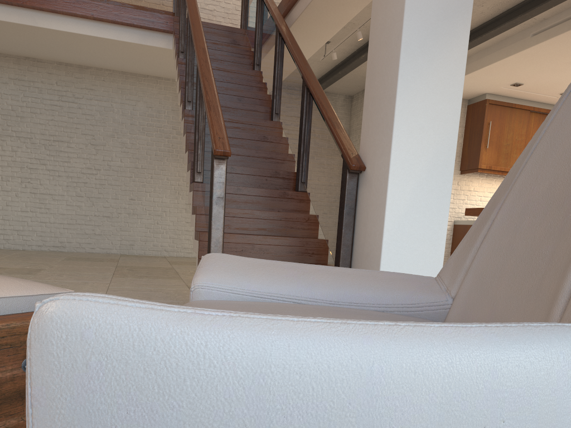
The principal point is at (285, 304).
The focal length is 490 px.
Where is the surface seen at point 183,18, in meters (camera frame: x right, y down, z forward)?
(-1.15, -3.23, 5.49)

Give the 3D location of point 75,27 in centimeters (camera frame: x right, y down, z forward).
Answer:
(-264, -349, 612)

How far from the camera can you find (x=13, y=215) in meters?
7.51

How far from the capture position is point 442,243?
10.1 ft

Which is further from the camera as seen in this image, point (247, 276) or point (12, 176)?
point (12, 176)

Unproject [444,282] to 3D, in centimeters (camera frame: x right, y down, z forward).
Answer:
(39, -5, 118)

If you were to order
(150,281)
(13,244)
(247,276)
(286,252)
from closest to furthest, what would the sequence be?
(247,276) < (286,252) < (150,281) < (13,244)

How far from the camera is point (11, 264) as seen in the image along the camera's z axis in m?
5.45

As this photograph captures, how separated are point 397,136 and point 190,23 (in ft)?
8.42

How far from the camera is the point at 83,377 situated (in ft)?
1.40

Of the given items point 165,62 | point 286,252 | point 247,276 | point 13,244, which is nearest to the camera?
point 247,276

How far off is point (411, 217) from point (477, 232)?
192 cm

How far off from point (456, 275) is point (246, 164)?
3.62m

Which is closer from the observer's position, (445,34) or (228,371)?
(228,371)

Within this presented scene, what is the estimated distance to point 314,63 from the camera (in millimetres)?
7214

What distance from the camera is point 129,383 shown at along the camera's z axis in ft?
1.39

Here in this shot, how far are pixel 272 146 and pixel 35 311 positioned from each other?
4.59 meters

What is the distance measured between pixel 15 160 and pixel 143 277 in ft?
13.0

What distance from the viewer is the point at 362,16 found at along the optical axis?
5546mm

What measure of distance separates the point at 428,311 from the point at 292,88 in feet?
13.0

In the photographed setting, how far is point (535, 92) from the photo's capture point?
7.16m

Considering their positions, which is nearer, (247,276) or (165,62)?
(247,276)

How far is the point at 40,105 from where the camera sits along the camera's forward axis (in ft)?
24.2
